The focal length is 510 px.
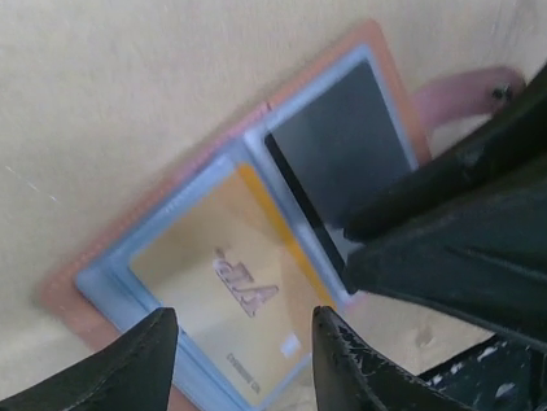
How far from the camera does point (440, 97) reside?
0.234m

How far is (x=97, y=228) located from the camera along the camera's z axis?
0.543 ft

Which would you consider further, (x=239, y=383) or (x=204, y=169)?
(x=239, y=383)

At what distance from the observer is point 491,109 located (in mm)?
255

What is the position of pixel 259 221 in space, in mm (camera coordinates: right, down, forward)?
(-5, 6, 184)

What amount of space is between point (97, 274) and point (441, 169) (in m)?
0.124

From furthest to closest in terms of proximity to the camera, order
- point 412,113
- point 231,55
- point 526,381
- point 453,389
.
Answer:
1. point 526,381
2. point 453,389
3. point 412,113
4. point 231,55

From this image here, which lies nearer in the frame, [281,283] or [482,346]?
[281,283]

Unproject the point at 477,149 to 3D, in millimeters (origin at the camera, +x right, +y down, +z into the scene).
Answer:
(71, -19, 177)

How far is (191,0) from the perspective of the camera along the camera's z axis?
0.543 ft

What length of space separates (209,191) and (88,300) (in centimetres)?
5.5

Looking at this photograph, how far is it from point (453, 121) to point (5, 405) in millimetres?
222

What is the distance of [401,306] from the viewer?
10.00 inches

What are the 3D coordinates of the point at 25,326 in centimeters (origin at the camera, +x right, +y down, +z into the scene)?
(-8.0, 3.9, 15.9)

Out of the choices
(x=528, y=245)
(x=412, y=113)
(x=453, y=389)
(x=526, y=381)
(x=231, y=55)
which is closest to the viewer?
(x=528, y=245)

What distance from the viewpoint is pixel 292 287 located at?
7.84 inches

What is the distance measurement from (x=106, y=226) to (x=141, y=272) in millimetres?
20

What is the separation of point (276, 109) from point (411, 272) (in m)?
0.075

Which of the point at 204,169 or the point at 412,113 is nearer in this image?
the point at 204,169

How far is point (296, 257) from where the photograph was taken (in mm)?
197

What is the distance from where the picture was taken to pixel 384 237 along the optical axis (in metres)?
0.166

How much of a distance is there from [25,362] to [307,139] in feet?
0.409

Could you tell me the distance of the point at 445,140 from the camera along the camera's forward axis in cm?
24.3
